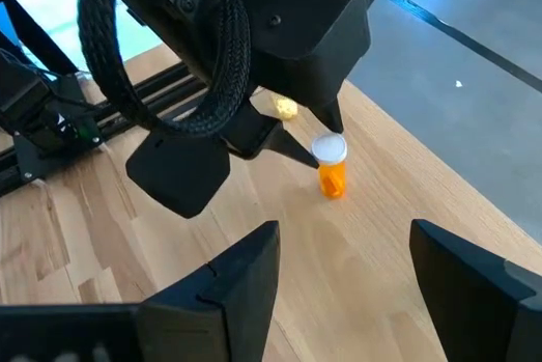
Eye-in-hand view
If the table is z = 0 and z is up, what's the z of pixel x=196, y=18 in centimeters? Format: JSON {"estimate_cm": 17.5}
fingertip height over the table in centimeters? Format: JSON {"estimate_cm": 16.0}
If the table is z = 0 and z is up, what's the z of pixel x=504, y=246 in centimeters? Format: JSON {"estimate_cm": 0.0}
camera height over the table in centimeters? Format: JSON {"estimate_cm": 26.3}
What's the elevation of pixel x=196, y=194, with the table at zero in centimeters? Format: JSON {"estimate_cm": 11.6}
